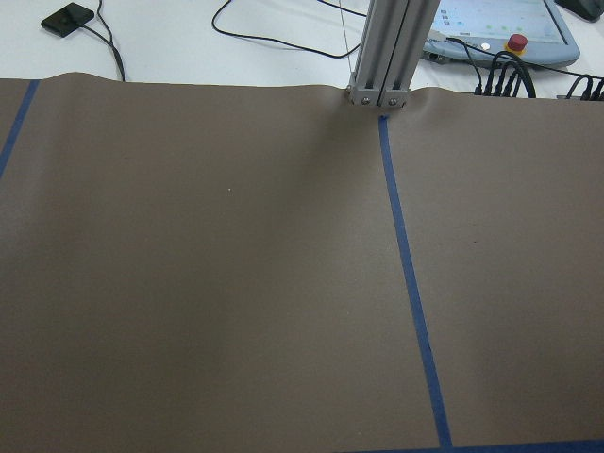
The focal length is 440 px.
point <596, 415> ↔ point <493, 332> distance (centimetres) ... 10.0
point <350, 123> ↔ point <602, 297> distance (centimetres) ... 31.0
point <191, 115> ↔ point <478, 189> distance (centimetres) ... 32.7
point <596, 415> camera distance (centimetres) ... 35.6
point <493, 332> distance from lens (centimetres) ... 38.7
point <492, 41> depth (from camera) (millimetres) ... 745
